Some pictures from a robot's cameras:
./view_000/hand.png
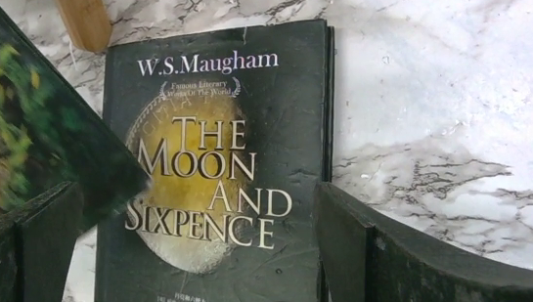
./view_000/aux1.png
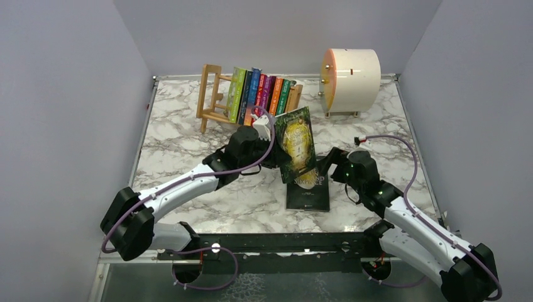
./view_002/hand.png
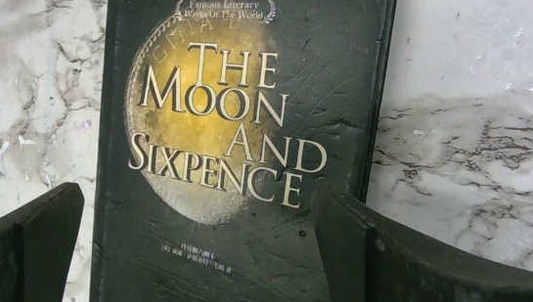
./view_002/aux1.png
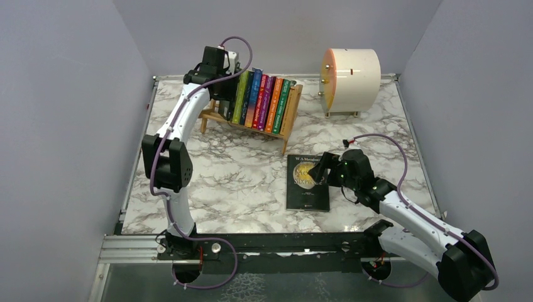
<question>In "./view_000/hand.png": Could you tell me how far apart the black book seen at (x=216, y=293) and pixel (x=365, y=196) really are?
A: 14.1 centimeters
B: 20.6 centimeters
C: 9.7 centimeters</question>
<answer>C</answer>
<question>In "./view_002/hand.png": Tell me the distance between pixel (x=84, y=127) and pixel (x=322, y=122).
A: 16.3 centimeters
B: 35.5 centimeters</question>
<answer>A</answer>
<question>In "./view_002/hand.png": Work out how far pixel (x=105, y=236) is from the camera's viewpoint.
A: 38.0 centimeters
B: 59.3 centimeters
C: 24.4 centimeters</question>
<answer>C</answer>
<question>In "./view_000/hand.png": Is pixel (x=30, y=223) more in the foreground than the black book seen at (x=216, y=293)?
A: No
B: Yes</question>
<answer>B</answer>
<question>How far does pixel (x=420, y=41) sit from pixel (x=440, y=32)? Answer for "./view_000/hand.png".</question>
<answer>0.9 centimeters.</answer>
